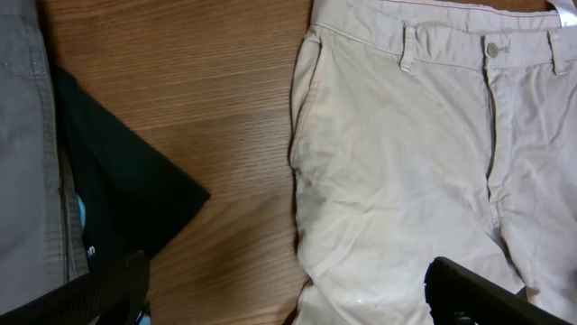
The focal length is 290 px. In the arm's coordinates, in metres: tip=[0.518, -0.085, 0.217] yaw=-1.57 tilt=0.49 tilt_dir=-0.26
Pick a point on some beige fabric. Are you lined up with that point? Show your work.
Beige fabric: at (429, 181)
Going straight down, the gripper lands at: (260, 198)
Gap right in the image ≈ 0.198 m
Gap up in the image ≈ 0.018 m
Image right, in the arm's axes = (cos(yaw), sin(yaw)) = (cos(-1.57), sin(-1.57)) = (0.001, -1.000)
Image up, in the arm's axes = (-sin(yaw), cos(yaw)) = (1.000, 0.001)
Move = gap right × image right + gap up × image up = 0.198 × (0.001, -1.000) + 0.018 × (1.000, 0.001) = (0.018, -0.198) m
Goal = tip + move = (0.518, -0.085) + (0.018, -0.198) = (0.536, -0.283) m
Length of the move = √(0.018² + (-0.198)²) = 0.199 m
Lined up (within 0.02 m)? 0.199 ≥ 0.02, so no
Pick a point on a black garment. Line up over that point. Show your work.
Black garment: at (142, 199)
Going straight down, the gripper lands at: (260, 198)
Gap right in the image ≈ -0.119 m
Gap up in the image ≈ 0.000 m
Image right, in the arm's axes = (cos(yaw), sin(yaw)) = (cos(-1.57), sin(-1.57)) = (0.001, -1.000)
Image up, in the arm's axes = (-sin(yaw), cos(yaw)) = (1.000, 0.001)
Move = gap right × image right + gap up × image up = -0.119 × (0.001, -1.000) + 0.000 × (1.000, 0.001) = (0.000, 0.119) m
Goal = tip + move = (0.518, -0.085) + (0.000, 0.119) = (0.518, 0.034) m
Length of the move = √(0.000² + 0.119²) = 0.119 m
Lined up to begin with (within 0.02 m)? 0.119 ≥ 0.02, so no
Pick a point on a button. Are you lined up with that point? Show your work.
Button: at (491, 48)
Going straight down, the gripper lands at: (260, 198)
Gap right in the image ≈ 0.277 m
Gap up in the image ≈ 0.180 m
Image right, in the arm's axes = (cos(yaw), sin(yaw)) = (cos(-1.57), sin(-1.57)) = (0.001, -1.000)
Image up, in the arm's axes = (-sin(yaw), cos(yaw)) = (1.000, 0.001)
Move = gap right × image right + gap up × image up = 0.277 × (0.001, -1.000) + 0.180 × (1.000, 0.001) = (0.180, -0.277) m
Goal = tip + move = (0.518, -0.085) + (0.180, -0.277) = (0.698, -0.362) m
Length of the move = √(0.180² + (-0.277)²) = 0.330 m
Lined up (within 0.02 m)? 0.330 ≥ 0.02, so no
